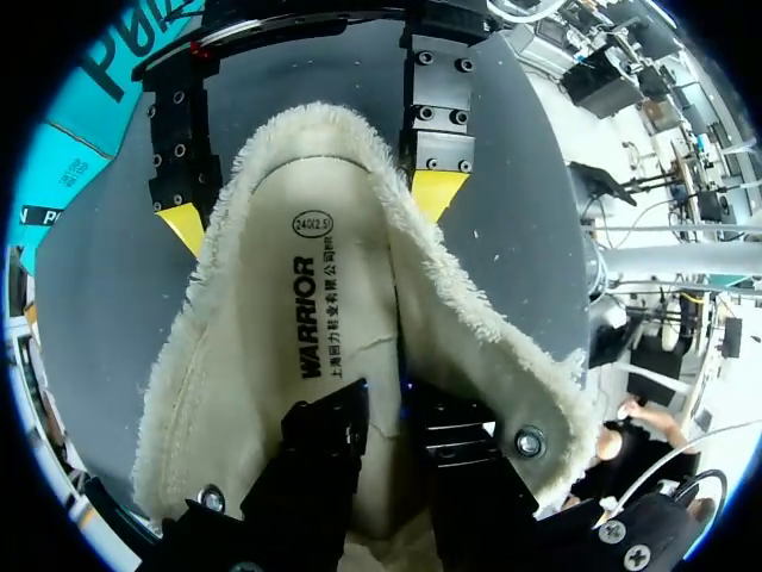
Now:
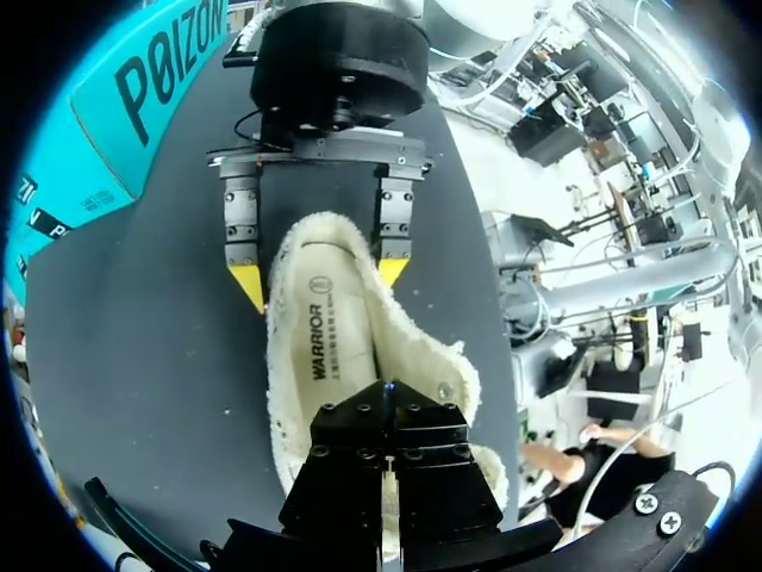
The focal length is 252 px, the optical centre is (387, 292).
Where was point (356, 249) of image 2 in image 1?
[369, 158]
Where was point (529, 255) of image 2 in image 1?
[589, 209]
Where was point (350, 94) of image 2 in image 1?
moved
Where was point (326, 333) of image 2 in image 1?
[322, 304]
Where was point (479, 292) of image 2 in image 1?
[559, 244]
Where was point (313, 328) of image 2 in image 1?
[300, 297]
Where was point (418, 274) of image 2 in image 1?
[480, 210]
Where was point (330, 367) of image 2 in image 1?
[328, 360]
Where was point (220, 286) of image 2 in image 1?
hidden
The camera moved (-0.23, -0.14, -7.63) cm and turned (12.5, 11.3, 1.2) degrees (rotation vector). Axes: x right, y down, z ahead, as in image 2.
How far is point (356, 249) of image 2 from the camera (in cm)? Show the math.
Same point in image 1: (369, 158)
Lens distortion: too large to triangulate
Estimated depth ~ 16.6 cm
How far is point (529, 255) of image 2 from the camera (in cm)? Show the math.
Same point in image 1: (589, 209)
Lens distortion: too large to triangulate
Estimated depth ~ 94.6 cm
